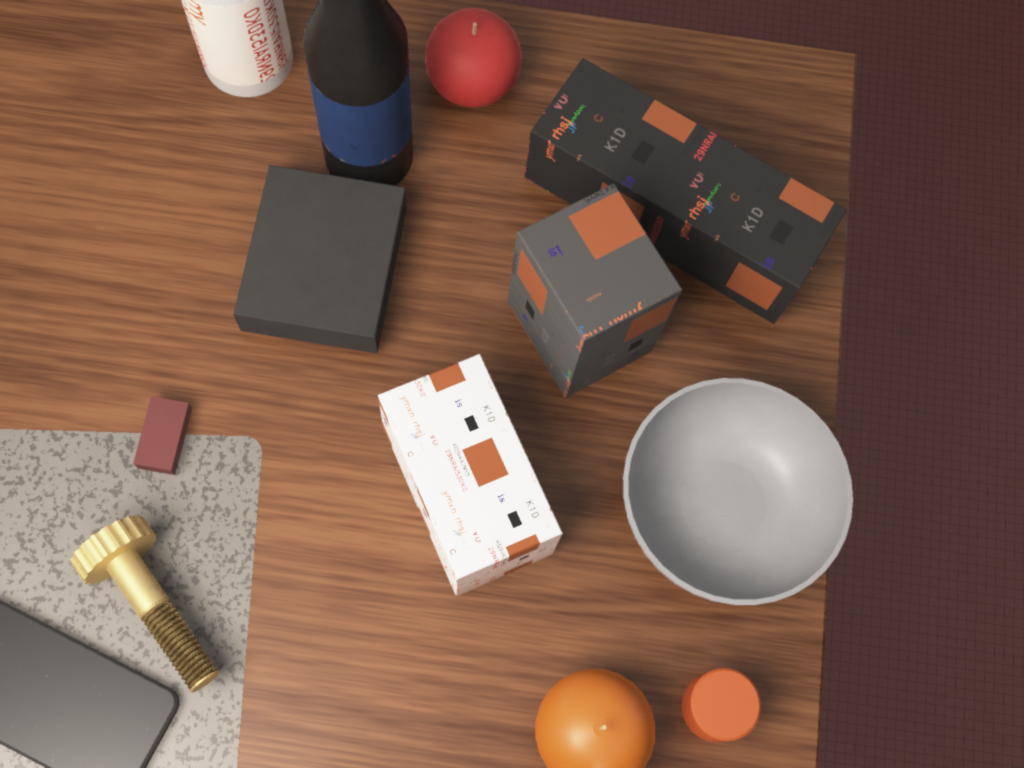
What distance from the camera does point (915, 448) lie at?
1.54 metres

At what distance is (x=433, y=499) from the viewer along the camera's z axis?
709 mm

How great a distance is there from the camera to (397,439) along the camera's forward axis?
0.72 metres

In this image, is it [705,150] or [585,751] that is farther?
[705,150]

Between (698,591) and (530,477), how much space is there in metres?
0.12

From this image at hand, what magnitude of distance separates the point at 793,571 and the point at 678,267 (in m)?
0.21

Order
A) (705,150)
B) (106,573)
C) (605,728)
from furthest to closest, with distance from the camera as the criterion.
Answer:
(705,150) → (106,573) → (605,728)

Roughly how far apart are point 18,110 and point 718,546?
0.55 metres

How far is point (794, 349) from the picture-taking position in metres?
0.82

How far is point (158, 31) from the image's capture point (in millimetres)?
870

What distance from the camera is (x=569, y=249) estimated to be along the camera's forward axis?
0.71m

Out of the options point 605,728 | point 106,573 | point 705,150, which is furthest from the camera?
point 705,150

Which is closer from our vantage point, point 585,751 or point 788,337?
point 585,751

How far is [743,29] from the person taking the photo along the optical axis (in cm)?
170.6

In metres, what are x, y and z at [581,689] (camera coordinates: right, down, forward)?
(0.039, 0.170, 0.698)

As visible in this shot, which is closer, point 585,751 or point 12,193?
point 585,751

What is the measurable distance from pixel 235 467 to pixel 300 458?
0.04m

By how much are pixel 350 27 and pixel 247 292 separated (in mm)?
188

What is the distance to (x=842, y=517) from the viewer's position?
2.462 feet

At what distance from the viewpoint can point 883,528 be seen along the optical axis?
150.7 centimetres

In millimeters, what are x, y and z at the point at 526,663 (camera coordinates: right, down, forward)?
(9, 168, 755)

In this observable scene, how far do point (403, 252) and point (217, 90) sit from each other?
0.575ft

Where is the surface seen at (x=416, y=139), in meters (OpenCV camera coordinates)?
(-0.065, -0.167, 0.856)
